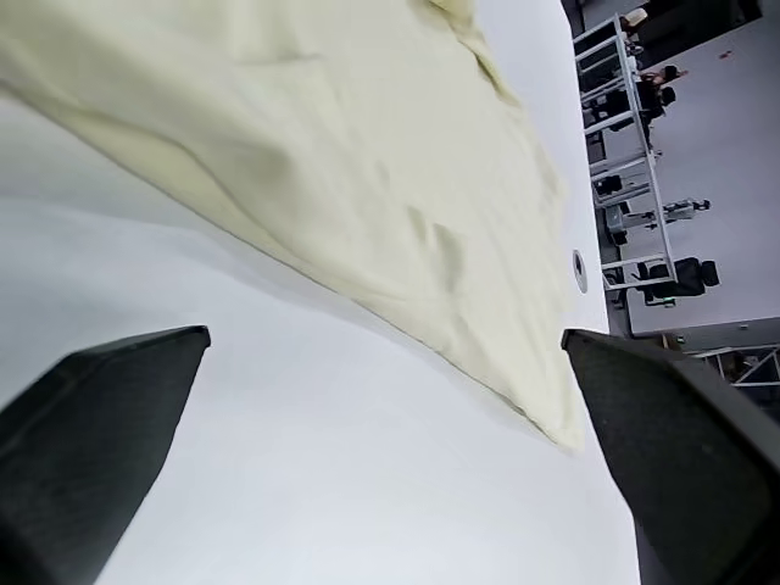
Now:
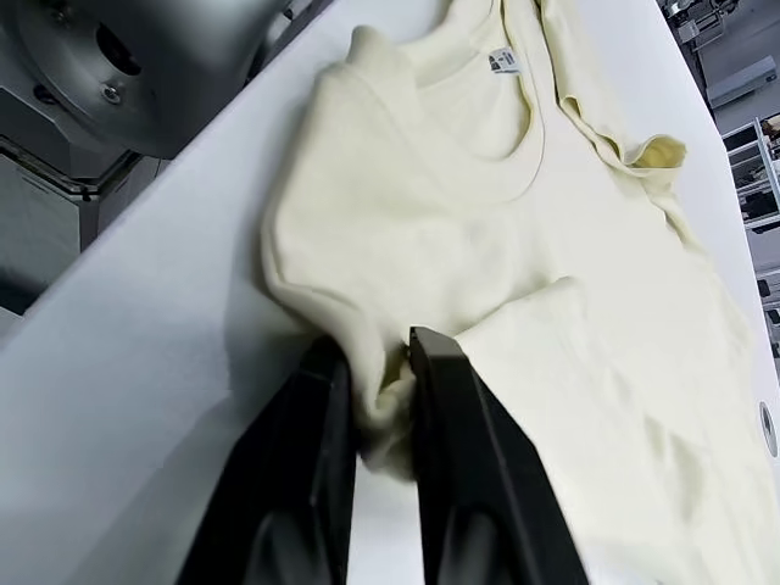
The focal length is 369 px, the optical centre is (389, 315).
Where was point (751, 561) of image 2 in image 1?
[548, 363]
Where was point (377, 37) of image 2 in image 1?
out of view
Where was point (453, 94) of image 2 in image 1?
out of view
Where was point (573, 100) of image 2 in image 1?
out of view
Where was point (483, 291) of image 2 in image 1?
[222, 82]
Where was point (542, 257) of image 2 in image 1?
[312, 69]
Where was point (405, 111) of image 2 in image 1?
out of view
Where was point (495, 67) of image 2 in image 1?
out of view
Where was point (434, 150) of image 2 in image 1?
out of view
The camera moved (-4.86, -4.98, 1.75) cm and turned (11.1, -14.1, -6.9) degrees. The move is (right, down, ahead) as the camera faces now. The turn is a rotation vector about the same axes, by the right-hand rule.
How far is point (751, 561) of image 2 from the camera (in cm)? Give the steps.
Same point in image 1: (548, 363)
Lens distortion: too large to triangulate
Depth ≈ 24.2 cm
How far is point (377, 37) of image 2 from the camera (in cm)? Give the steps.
Same point in image 1: out of view, so can't triangulate
Depth ≈ 11.3 cm
